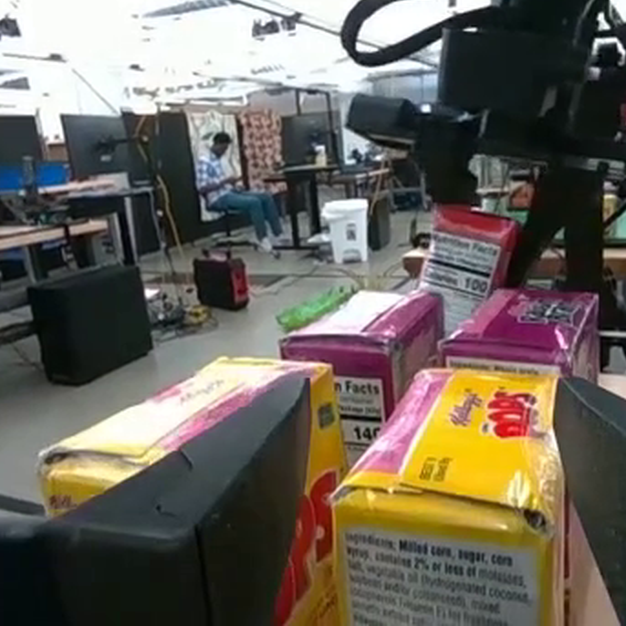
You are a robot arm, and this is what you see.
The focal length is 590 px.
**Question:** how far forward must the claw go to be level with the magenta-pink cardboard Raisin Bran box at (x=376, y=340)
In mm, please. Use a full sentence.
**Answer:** Ignoring sideways offset, the magenta-pink cardboard Raisin Bran box at (x=376, y=340) is ahead of the fingertips along the gripper's pointing direction by 115 millimeters.

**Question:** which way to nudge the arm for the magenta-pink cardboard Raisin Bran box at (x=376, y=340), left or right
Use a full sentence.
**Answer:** Relative to the end effector, the magenta-pink cardboard Raisin Bran box at (x=376, y=340) falls on the left.

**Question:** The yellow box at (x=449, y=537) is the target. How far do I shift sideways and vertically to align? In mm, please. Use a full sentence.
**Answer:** The end effector points straight at the yellow box at (x=449, y=537) after shifting 1 millimeter to the right and 23 millimeters down.

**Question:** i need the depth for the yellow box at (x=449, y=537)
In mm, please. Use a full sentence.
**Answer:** Looking through the camera, the yellow box at (x=449, y=537) is about 109 millimeters away.

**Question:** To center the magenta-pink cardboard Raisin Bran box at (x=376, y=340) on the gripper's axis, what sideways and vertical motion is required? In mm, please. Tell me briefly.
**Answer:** Go 15 millimeters left and 37 millimeters down.

